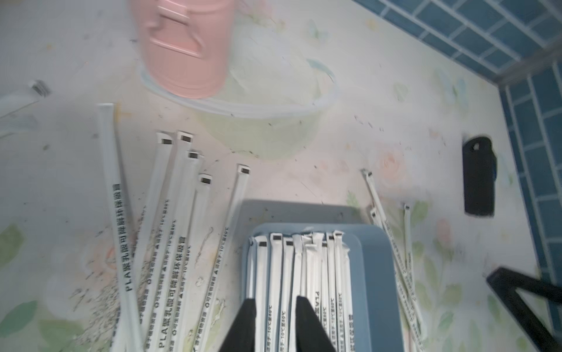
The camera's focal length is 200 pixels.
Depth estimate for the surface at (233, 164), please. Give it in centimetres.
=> about 23.4 cm
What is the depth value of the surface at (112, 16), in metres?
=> about 0.216 m
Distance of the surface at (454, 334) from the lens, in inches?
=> about 12.6 in
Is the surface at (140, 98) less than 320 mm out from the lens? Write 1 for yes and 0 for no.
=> 1
